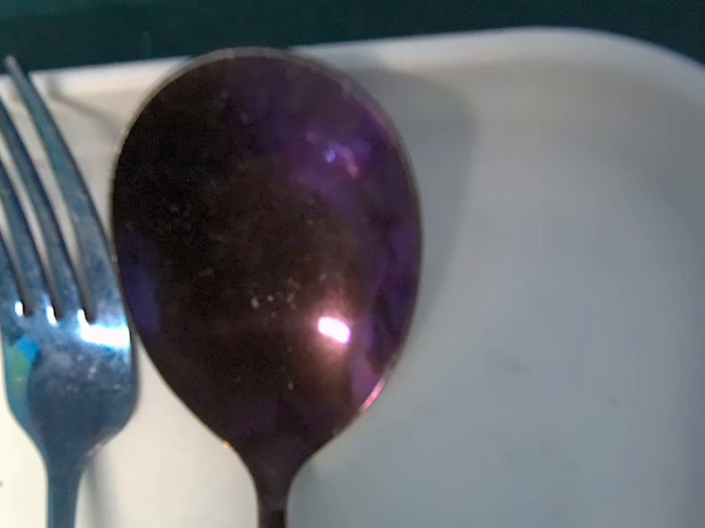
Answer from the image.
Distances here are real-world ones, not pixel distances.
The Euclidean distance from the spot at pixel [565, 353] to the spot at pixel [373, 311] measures 0.028 meters.
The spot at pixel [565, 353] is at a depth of 0.087 meters.
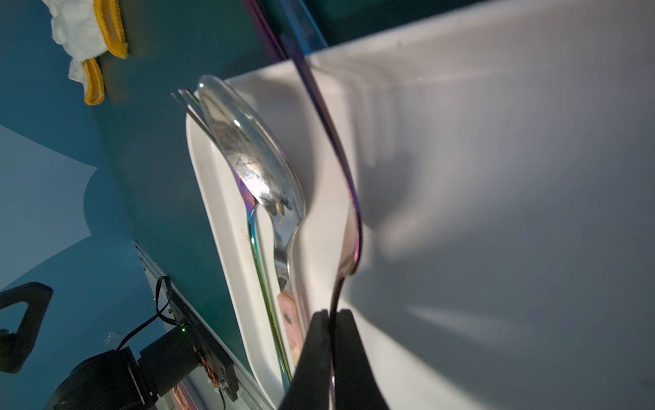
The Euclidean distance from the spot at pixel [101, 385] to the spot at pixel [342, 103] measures 0.400 meters.
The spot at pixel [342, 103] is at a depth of 0.072 meters.
